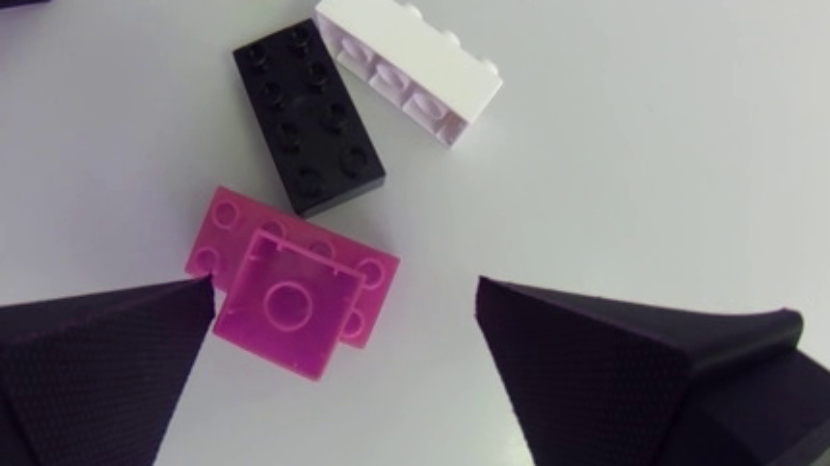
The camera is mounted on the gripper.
Operator: what's the real distance the black brick at (311, 116) to the white brick at (407, 56)
Reply in plain English.
Robot: 1.4 inches or so.
Operator: Please work out how wide the black brick at (311, 116) is. Reply in plain English.
Robot: About 1.2 inches, judging by the image.
Operator: Compare the white brick at (407, 56) with the red stacked brick at (291, 280): which one is closer to the camera? Reply in plain English.
Robot: The red stacked brick is nearer the lens.
